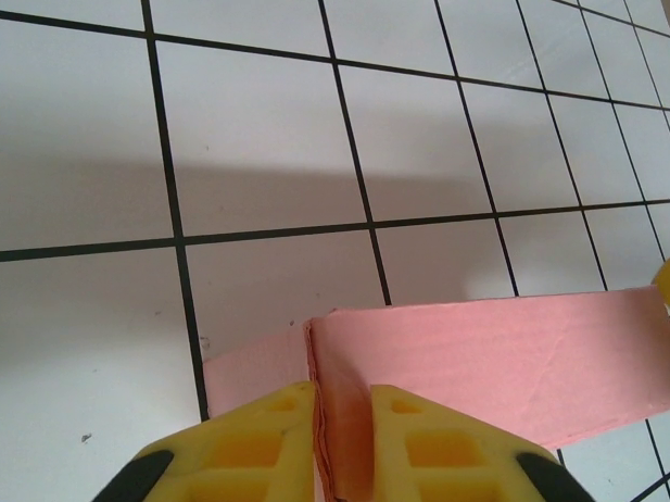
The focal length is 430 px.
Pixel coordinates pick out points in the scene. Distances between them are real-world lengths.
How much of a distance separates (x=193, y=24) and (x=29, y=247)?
0.429ft

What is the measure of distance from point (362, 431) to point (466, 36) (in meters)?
0.312

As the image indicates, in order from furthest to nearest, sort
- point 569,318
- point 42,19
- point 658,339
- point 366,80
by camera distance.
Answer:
point 366,80, point 42,19, point 658,339, point 569,318

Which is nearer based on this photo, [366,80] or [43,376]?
[43,376]

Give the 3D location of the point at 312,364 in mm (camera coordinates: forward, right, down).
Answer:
(95, -5, 25)

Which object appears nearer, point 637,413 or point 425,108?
point 637,413

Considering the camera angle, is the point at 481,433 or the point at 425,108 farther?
the point at 425,108

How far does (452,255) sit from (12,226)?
213mm

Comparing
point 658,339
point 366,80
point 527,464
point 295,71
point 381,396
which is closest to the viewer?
point 527,464

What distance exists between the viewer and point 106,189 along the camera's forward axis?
0.175m

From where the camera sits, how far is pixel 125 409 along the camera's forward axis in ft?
0.524

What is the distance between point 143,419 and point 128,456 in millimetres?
13

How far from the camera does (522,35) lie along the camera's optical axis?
35.2 cm

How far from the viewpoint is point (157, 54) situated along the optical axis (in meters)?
0.199

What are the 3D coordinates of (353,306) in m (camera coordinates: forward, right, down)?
(0.216, 0.009, 0.028)

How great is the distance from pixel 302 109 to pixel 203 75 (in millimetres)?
52

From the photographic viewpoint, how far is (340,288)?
21.5 centimetres

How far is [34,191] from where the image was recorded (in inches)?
6.41

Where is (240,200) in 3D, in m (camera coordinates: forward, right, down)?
(0.201, -0.044, -0.024)

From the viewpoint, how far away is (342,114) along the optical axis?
24.2 cm

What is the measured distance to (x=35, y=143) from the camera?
16.7 cm

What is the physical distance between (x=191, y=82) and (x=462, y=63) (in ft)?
0.641

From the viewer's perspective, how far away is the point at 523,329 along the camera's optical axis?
0.415 feet
